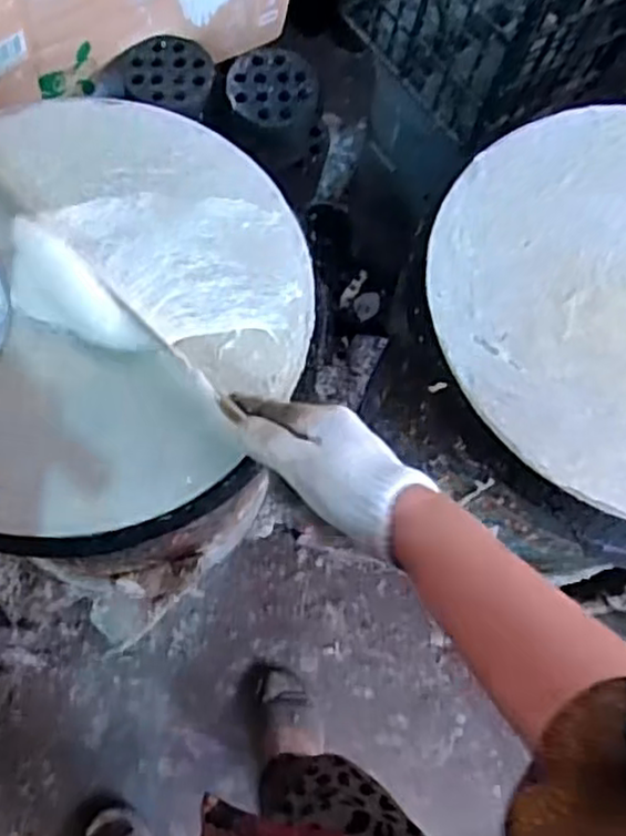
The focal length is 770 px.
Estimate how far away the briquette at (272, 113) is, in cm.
87.1
